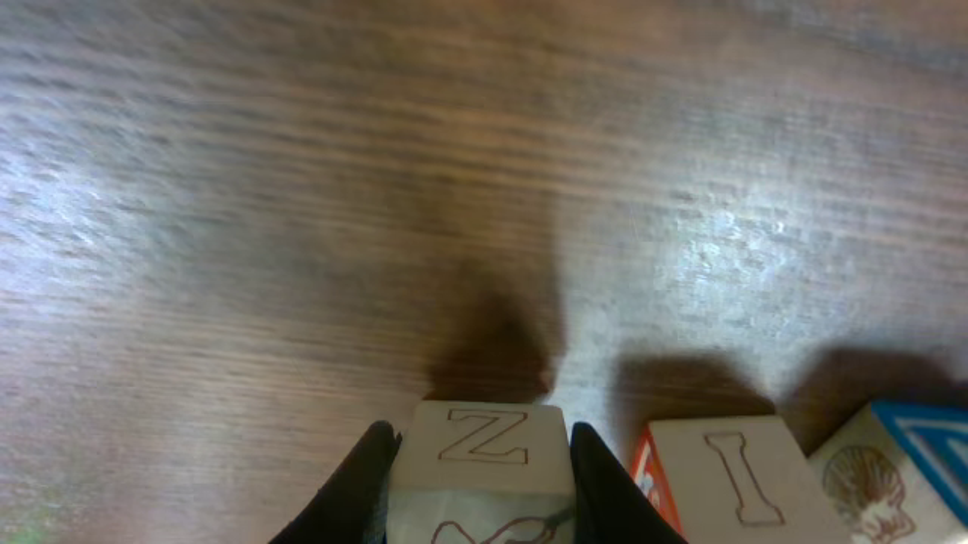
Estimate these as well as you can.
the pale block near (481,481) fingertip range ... 1.6 centimeters
